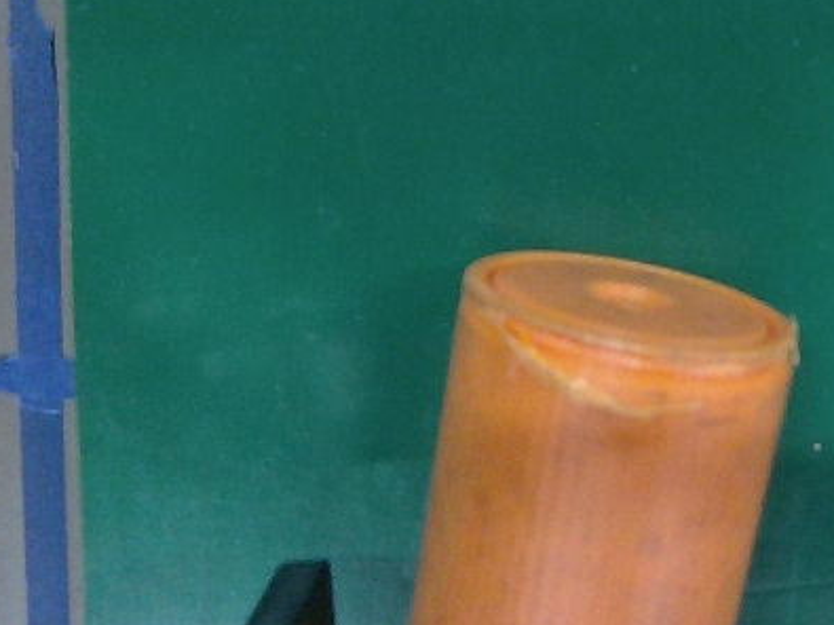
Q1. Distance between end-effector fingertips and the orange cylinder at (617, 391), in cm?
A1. 5.0

